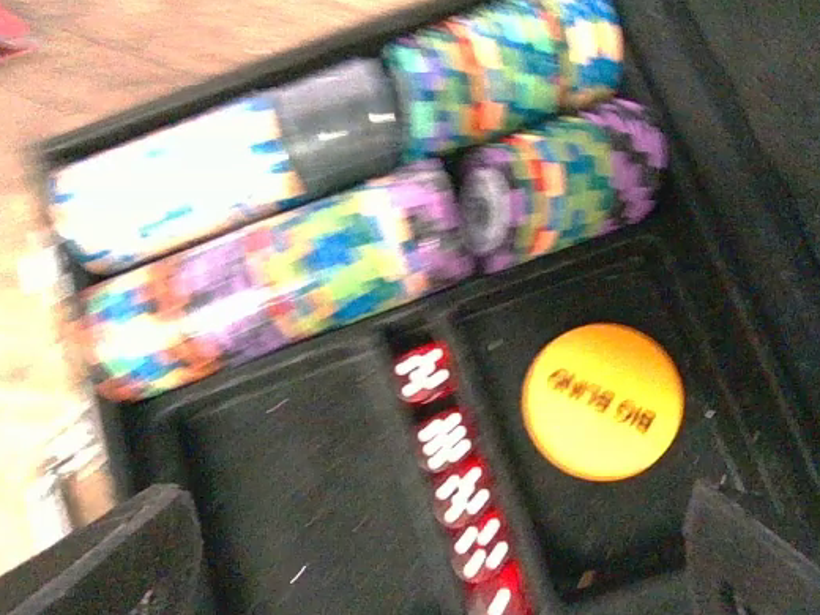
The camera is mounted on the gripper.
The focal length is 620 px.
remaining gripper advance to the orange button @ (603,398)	93 mm.
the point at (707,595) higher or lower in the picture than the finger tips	Lower.
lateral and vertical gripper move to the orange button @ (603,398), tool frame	52 mm to the right, 39 mm down.
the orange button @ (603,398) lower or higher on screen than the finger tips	Higher.
